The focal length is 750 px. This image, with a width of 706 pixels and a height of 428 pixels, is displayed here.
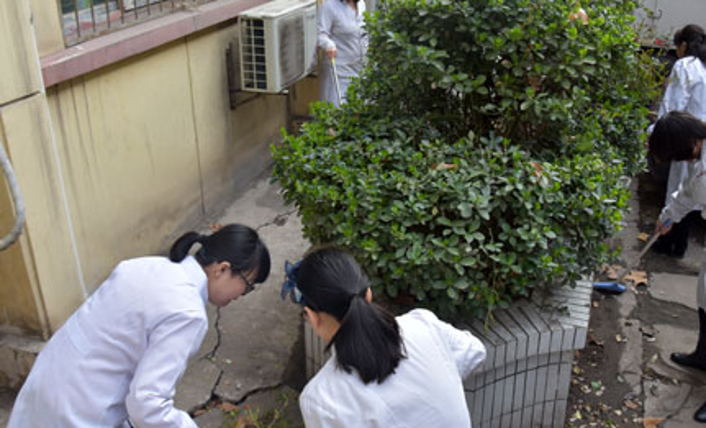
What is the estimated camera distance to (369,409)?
2.04 metres

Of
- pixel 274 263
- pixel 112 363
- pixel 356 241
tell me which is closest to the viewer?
pixel 112 363

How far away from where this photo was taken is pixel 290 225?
618 centimetres

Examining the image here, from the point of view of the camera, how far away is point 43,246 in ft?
13.1

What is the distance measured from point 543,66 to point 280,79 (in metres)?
2.80

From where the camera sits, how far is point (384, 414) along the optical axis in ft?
6.70

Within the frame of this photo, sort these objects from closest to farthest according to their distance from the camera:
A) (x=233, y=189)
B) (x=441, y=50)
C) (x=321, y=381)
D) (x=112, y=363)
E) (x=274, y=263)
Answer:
(x=321, y=381), (x=112, y=363), (x=441, y=50), (x=274, y=263), (x=233, y=189)

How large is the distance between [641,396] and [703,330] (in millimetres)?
554

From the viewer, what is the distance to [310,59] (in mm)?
6907

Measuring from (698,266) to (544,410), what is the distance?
109 inches

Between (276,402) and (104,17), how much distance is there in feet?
9.11

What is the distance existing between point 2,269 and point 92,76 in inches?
52.0

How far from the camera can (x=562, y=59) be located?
4.01 meters

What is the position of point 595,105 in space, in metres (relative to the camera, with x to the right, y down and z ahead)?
(1.60, -0.72, 4.88)

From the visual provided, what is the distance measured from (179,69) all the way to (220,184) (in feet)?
3.79

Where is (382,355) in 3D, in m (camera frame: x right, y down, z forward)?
(0.08, 0.39, 2.04)

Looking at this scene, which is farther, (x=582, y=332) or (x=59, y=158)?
(x=59, y=158)

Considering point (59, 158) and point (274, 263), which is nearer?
point (59, 158)

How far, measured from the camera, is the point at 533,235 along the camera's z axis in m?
3.34

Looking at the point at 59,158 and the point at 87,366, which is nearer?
the point at 87,366

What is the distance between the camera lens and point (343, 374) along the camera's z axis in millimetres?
2081

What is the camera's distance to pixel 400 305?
363 centimetres

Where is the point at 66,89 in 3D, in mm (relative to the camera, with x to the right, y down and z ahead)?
(-1632, -710, 4434)
